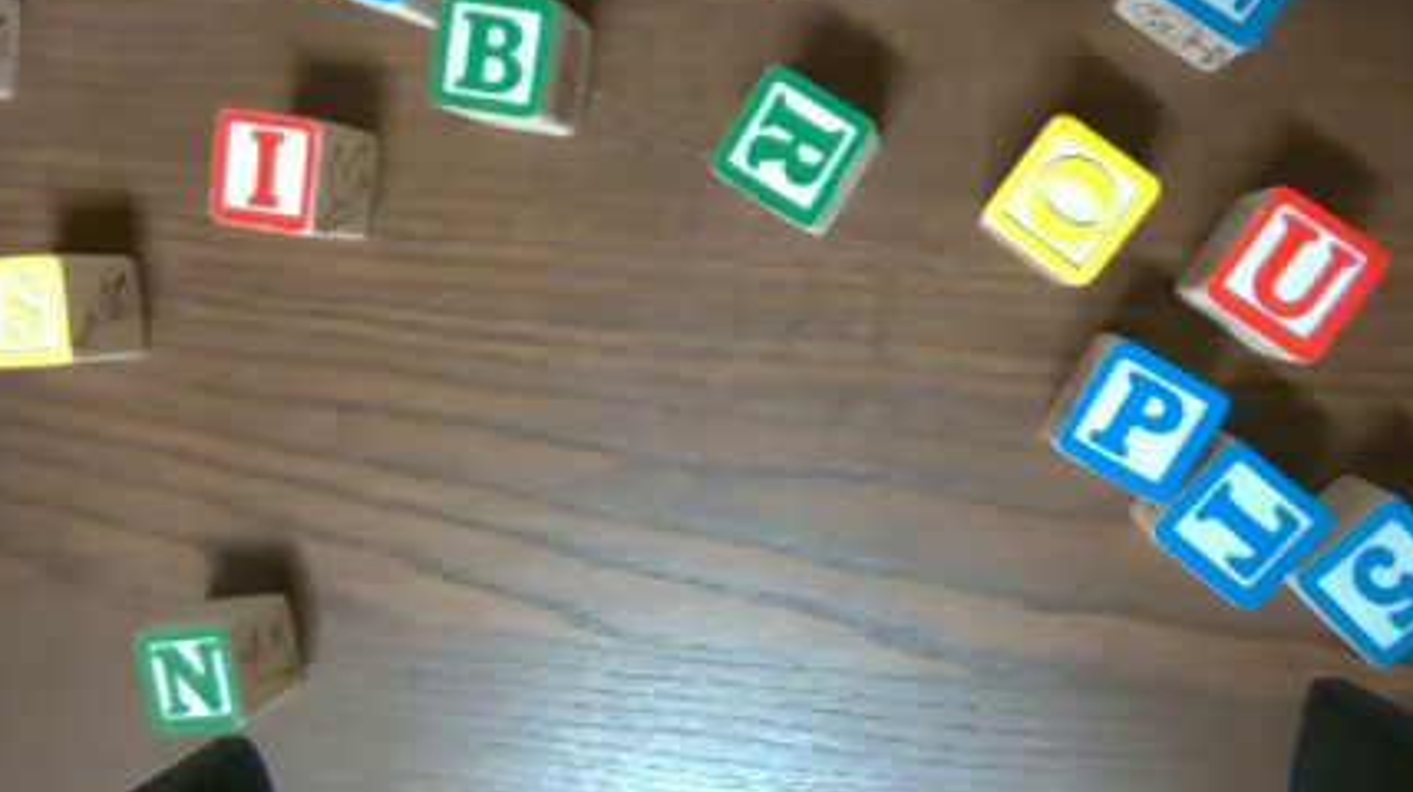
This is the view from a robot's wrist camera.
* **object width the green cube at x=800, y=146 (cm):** 3.2
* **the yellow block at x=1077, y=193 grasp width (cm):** 3.0
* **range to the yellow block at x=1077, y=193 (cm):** 24.6
